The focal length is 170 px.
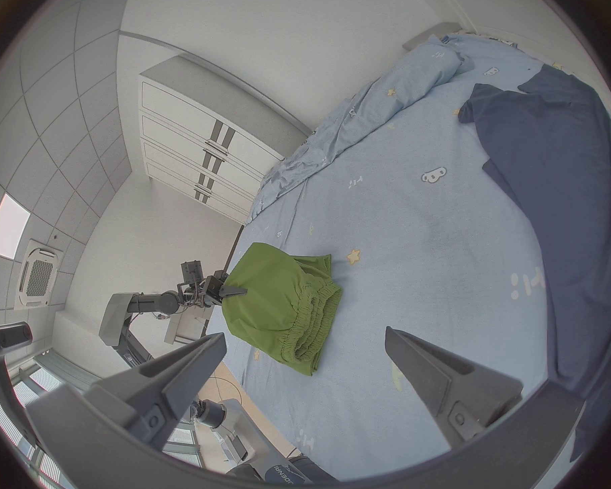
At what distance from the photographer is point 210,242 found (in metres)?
3.409

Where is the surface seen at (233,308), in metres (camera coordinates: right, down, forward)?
(-0.168, 0.150, 0.374)

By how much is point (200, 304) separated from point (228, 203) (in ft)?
6.986

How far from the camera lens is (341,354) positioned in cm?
27.9

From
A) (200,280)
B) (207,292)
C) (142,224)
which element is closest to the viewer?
(207,292)

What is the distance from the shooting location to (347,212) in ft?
1.498

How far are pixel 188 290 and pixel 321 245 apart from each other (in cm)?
39.2

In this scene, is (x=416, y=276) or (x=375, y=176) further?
(x=375, y=176)

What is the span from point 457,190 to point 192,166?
222.7cm

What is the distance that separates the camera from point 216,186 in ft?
6.324

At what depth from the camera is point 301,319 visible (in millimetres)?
321

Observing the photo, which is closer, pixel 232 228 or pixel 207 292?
pixel 207 292

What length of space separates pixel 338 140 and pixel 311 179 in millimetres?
212

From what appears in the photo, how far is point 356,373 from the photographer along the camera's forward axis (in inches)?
9.43

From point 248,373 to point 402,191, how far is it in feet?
2.210

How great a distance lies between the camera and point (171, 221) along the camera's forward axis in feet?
9.858

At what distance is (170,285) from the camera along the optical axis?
2804 millimetres

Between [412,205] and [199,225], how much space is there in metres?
3.897

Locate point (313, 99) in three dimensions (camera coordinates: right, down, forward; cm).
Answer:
(8.1, -130.2, 130.3)

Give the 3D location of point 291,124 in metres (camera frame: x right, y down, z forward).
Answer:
(-0.134, -1.207, 1.543)

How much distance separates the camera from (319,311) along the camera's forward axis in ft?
1.077

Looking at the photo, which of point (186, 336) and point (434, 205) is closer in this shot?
point (434, 205)

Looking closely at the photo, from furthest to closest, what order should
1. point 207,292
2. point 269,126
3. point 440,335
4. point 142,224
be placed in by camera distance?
point 142,224
point 269,126
point 207,292
point 440,335
